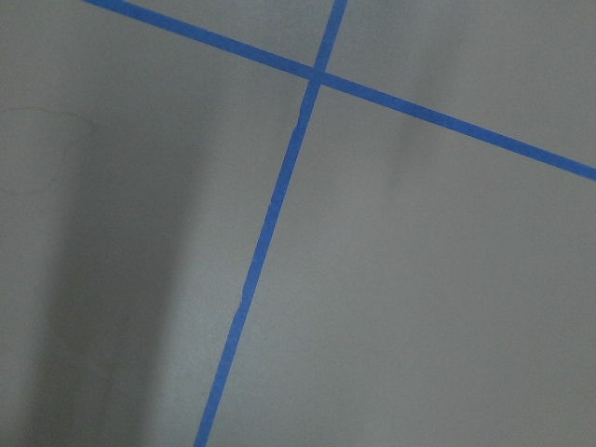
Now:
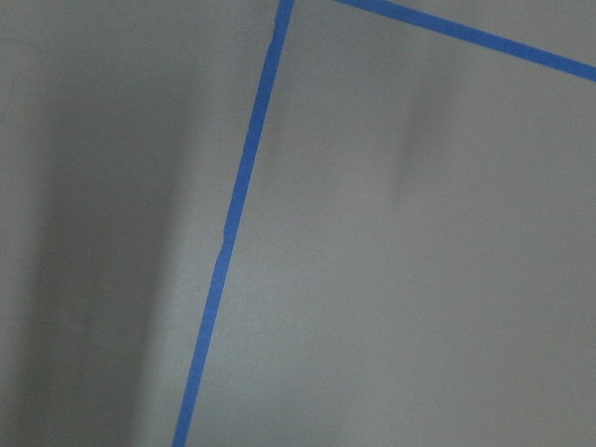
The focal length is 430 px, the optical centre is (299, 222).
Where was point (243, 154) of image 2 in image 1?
[265, 221]
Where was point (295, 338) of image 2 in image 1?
[302, 390]
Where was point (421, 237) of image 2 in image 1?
[420, 302]
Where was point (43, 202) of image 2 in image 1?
[82, 256]
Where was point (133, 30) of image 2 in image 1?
[176, 110]
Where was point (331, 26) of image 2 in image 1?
[349, 115]
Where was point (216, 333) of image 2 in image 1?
[230, 383]
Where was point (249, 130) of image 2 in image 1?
[271, 201]
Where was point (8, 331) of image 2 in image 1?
[38, 373]
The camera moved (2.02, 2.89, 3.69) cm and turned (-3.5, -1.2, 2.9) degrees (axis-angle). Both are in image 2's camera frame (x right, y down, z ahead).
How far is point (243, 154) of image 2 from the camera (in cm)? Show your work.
Same point in image 1: (265, 221)
Lens distortion: small
Corrected for the turn = (265, 221) rotated by (3.5, 1.2, -2.9) degrees = (273, 196)
Parallax in y = 196 − 154 = 42 px
Pixels from centre = 196 − 222 = -26 px
Depth = (focal length × move down − pixels from centre × move ahead) / parallax = (430 × 2.89 − (-26) × 3.69) / 42 = (1242.7 − (-95.94)) / 42 = 1338.64 / 42 = 31.9 cm
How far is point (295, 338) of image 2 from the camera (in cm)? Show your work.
Same point in image 1: (302, 390)
Lens distortion: small
Corrected for the turn = (302, 390) rotated by (3.5, 1.2, -2.9) degrees = (319, 360)
Parallax in x = 319 − 295 = 24 px
Pixels from centre = 319 − 299 = 20 px
Depth = (focal length × move right − pixels from centre × move ahead) / parallax = (430 × 2.02 − 20 × 3.69) / 24 = (868.6 − 73.8) / 24 = 794.8 / 24 = 33.1 cm
